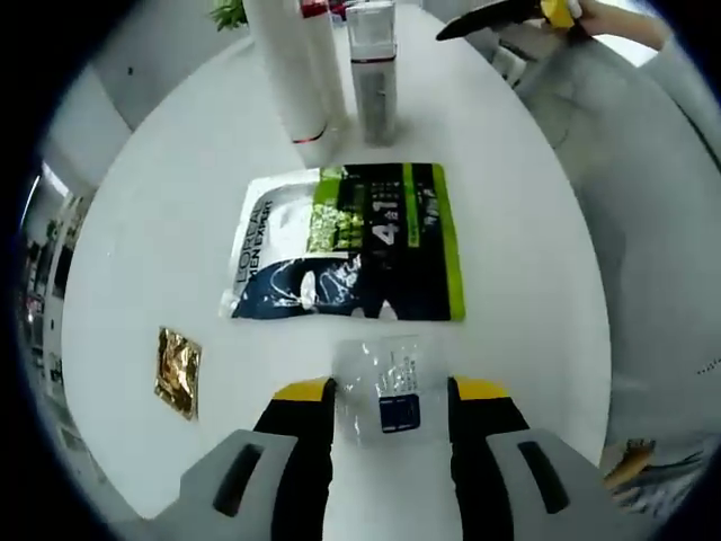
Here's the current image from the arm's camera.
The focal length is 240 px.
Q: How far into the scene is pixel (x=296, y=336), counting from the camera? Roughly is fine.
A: 0.13 m.
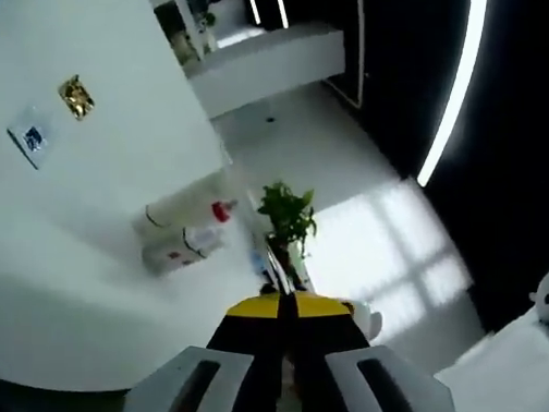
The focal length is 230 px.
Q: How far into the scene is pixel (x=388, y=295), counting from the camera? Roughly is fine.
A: 2.09 m.
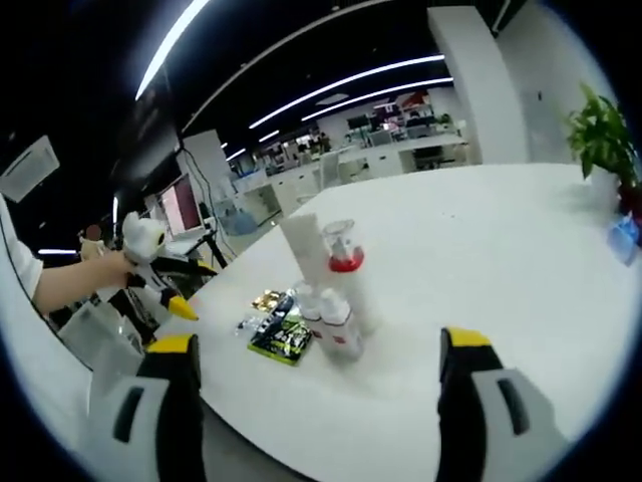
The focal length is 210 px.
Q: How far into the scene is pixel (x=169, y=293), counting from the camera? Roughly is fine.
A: 0.25 m.
